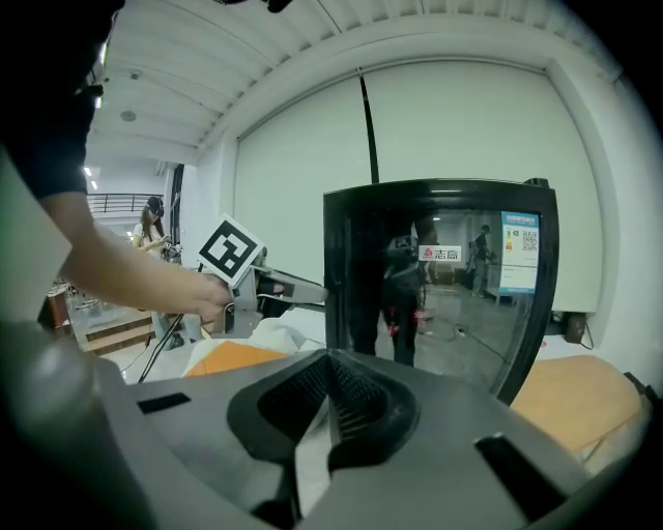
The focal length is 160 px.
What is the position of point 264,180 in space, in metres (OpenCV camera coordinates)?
(-0.681, -0.904, 1.402)

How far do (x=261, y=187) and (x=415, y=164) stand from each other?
4.647ft

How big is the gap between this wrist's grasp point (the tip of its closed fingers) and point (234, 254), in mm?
134

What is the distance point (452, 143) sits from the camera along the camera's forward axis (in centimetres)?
66.0

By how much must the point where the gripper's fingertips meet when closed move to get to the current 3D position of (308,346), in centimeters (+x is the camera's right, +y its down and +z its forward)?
(-15.8, 49.5, 92.9)

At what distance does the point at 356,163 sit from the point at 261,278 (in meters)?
1.114

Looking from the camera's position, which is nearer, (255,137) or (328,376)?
(328,376)

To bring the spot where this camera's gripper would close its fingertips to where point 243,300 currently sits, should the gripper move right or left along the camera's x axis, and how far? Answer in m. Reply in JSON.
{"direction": "left", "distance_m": 0.098}

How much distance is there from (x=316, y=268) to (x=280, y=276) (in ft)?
3.509

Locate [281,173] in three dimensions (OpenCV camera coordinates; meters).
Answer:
(-0.467, -0.892, 1.287)

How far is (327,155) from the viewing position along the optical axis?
105.0 centimetres

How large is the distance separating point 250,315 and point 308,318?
1162 mm

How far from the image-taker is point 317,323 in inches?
47.67

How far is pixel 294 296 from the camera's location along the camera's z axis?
20.7 cm

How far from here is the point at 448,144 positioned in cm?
67.4

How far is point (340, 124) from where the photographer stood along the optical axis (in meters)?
0.956

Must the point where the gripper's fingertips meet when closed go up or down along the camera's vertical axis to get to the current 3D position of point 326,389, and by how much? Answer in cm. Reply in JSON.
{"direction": "down", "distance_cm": 3.3}

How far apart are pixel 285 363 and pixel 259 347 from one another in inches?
40.94

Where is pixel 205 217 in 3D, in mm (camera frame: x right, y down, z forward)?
(-1788, -728, 1813)

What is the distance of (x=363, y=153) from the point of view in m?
0.931

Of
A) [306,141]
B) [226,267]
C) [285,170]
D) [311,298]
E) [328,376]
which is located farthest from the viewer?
[285,170]

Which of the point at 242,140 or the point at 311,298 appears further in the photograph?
the point at 242,140

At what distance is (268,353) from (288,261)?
80.6 cm

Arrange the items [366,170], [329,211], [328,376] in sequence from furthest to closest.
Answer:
[366,170] → [329,211] → [328,376]

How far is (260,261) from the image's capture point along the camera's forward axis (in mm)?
186

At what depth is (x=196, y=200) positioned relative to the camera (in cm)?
196.9

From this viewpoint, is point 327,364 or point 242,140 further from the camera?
point 242,140
